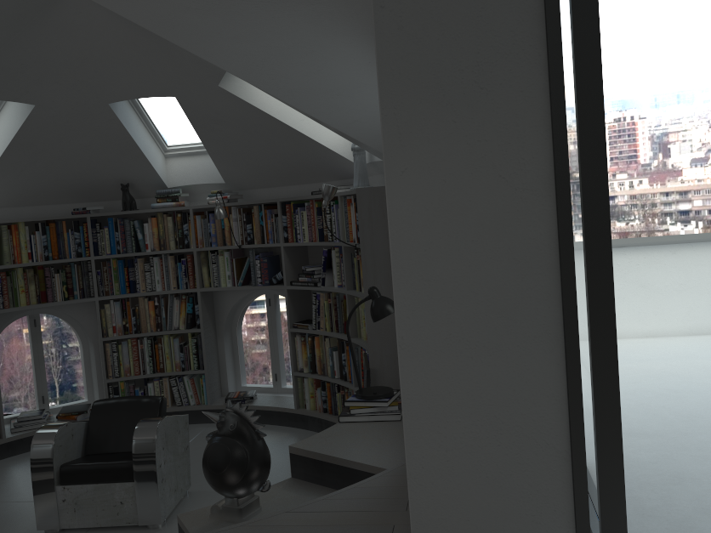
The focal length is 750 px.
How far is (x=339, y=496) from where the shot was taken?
3287 mm

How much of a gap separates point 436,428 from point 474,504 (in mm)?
275

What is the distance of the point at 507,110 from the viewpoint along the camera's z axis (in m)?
2.31

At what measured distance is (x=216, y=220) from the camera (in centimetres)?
694

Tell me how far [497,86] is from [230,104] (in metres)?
3.89

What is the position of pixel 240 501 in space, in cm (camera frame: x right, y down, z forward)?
(-54, 109, 353)

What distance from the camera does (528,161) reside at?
232 cm

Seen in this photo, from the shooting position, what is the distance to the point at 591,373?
2.39 metres

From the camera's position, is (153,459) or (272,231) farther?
(272,231)

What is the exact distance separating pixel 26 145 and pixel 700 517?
18.4 ft

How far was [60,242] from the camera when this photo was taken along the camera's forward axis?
6812mm

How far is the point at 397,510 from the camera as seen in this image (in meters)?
3.09

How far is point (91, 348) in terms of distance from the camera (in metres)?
7.34

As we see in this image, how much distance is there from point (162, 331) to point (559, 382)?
17.6ft

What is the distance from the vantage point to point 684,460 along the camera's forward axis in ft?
11.1

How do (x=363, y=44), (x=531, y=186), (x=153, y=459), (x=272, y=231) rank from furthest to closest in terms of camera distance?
(x=272, y=231) > (x=153, y=459) > (x=363, y=44) > (x=531, y=186)

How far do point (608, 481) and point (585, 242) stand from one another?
0.76m

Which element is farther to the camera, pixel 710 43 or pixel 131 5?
pixel 710 43

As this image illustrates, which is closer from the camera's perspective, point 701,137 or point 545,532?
point 545,532

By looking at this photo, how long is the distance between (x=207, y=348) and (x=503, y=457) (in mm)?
5057

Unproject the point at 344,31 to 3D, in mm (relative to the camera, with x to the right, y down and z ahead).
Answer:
(-51, -1045, 3344)

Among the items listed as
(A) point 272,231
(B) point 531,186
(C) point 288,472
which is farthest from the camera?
(A) point 272,231

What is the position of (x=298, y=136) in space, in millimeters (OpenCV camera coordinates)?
(-447, -1028, 5938)
